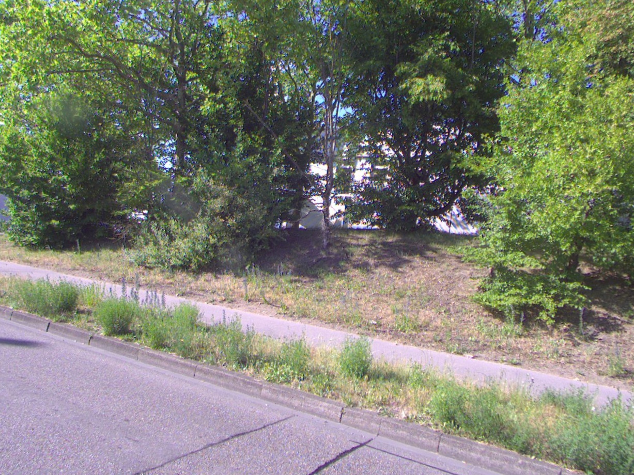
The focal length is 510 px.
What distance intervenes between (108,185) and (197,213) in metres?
4.23

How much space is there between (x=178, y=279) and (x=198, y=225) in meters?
1.45

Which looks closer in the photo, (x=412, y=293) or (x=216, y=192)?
(x=412, y=293)

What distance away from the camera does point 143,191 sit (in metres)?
14.2

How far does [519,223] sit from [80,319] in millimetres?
8360

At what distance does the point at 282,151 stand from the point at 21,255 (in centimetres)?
906

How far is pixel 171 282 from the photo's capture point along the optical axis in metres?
13.0

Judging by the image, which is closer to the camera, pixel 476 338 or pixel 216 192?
pixel 476 338

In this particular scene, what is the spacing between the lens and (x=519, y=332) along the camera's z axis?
31.2ft

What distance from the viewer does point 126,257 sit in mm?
15200

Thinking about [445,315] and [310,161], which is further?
[310,161]

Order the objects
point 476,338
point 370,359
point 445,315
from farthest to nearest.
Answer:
1. point 445,315
2. point 476,338
3. point 370,359

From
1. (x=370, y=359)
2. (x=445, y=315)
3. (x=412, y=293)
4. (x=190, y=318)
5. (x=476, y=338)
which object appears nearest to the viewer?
(x=370, y=359)

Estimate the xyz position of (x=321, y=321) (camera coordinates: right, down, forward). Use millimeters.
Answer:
(87, 1645, 10305)

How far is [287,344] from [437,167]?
332 inches

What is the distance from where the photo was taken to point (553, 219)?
9.39 meters

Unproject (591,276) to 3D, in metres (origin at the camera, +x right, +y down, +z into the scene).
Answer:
(6.00, 0.84, 11.44)

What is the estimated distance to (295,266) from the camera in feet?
44.4

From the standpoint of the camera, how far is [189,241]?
13.4m

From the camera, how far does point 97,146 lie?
16.3 meters

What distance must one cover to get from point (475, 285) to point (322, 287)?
3.47m

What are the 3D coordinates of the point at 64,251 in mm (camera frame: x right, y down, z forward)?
(-8507, 451, 16726)

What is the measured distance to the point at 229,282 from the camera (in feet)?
42.4
